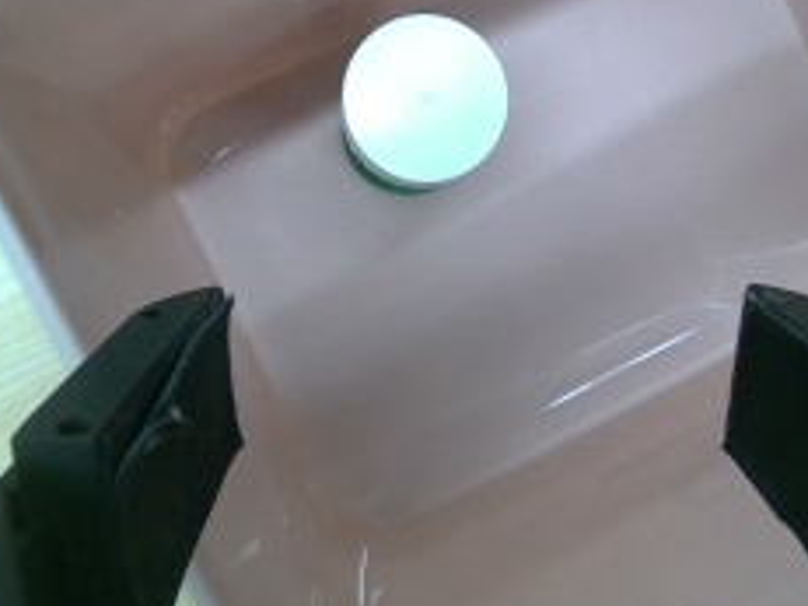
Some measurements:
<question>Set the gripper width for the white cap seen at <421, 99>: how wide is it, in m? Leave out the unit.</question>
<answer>0.040</answer>
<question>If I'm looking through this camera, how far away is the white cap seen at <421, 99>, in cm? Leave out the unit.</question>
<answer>18.0</answer>
